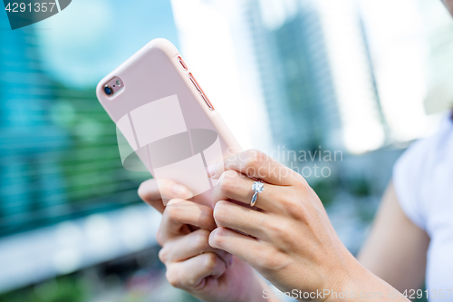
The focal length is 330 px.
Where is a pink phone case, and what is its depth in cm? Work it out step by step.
Position in the image: (167, 117)
Endpoints: (130, 57), (210, 202)
Span in the image = √((210 − 130)² + (202 − 57)²) = 166 px
Actual span ≈ 12.4 cm
Distance = focal length × actual span / span in the image = 330 × 12.4 / 166 = 24.7 cm
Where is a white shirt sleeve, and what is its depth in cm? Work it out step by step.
Position in the image: (411, 181)
Endpoints: (411, 220), (413, 143)
Span in the image = √((413 − 411)² + (220 − 143)²) = 77 px
Actual span ≈ 8.5 cm
Distance = focal length × actual span / span in the image = 330 × 8.5 / 77 = 36.4 cm
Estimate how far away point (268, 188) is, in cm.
19.9
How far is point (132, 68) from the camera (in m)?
0.238
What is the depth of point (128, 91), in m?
0.251
